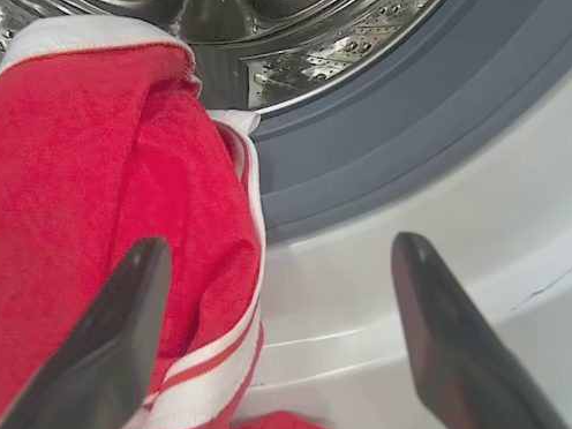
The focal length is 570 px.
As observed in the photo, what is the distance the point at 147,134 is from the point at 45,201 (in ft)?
0.138

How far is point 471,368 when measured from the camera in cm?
7.4

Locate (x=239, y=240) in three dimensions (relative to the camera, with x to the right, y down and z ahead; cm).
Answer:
(-1.6, 0.9, 19.7)

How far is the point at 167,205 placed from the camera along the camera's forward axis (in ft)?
0.655

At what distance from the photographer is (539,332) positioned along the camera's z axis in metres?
0.268

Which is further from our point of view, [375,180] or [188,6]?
[188,6]

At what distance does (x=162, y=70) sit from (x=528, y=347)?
0.213 m

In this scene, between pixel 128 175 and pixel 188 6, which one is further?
pixel 188 6

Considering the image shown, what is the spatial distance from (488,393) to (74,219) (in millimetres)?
154

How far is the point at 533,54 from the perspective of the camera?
181 mm

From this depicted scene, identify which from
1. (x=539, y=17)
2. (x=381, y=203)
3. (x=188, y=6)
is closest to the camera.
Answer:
(x=539, y=17)

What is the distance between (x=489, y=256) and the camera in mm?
252

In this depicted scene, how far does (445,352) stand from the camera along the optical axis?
3.09 inches

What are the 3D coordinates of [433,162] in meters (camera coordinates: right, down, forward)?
(0.056, -0.020, 0.212)

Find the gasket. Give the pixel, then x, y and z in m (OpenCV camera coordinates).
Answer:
[464,24], at (0.067, -0.071, 0.204)

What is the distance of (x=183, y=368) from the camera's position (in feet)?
0.588

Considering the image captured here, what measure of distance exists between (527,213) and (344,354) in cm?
11.0

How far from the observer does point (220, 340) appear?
0.187 m
